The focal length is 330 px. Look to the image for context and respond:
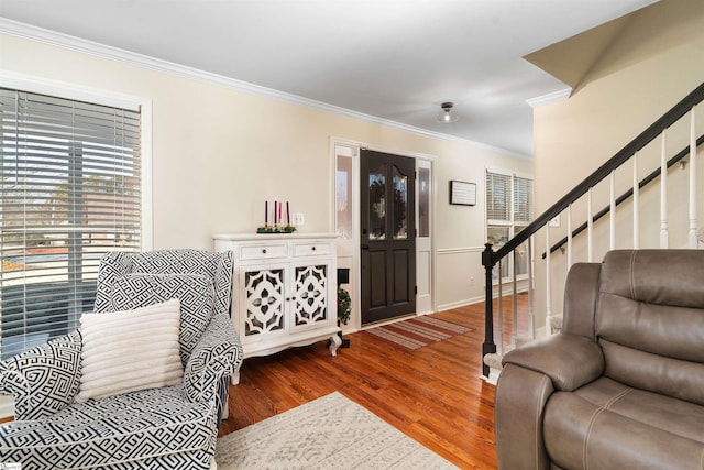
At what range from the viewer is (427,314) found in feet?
14.3

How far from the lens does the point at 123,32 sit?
212cm

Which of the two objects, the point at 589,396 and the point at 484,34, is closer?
the point at 589,396

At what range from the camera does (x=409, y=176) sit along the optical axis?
4.21m

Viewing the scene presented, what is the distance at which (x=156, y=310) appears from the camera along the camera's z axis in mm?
1606

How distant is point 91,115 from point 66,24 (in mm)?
526

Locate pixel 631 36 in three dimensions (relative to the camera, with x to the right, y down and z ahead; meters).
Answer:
(2.27, -1.60, 2.70)

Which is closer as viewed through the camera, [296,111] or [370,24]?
[370,24]

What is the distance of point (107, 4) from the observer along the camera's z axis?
1.86 meters

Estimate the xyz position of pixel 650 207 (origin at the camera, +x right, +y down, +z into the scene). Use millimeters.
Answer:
(2173, -200, 2428)

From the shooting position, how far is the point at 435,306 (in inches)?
175

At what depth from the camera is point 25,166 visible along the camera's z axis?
2.07m

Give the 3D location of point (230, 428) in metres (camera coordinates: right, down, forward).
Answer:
(-0.69, 1.10, 1.90)

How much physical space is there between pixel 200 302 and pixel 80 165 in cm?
137

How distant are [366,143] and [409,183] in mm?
814

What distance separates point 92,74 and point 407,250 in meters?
3.38

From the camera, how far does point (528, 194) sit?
19.8 ft

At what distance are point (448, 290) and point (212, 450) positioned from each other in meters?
3.88

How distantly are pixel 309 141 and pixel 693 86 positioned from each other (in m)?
2.98

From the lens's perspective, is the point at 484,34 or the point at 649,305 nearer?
the point at 649,305

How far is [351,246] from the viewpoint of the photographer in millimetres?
3695

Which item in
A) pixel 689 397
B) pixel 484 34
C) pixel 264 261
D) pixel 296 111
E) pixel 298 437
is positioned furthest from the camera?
pixel 296 111

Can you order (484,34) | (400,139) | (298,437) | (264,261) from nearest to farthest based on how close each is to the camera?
(298,437)
(484,34)
(264,261)
(400,139)
